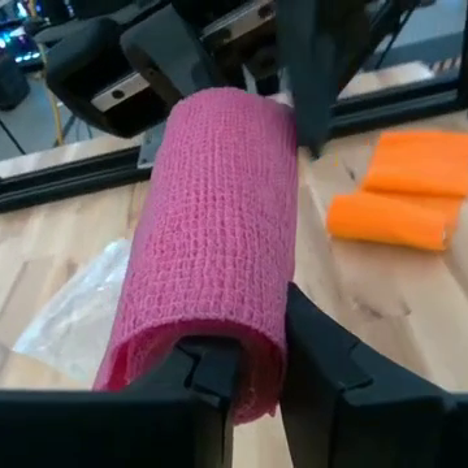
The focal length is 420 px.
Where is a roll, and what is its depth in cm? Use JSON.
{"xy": [220, 222], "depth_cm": 9.5}
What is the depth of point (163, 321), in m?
0.079
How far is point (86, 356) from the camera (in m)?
0.380
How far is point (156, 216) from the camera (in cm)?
10.2
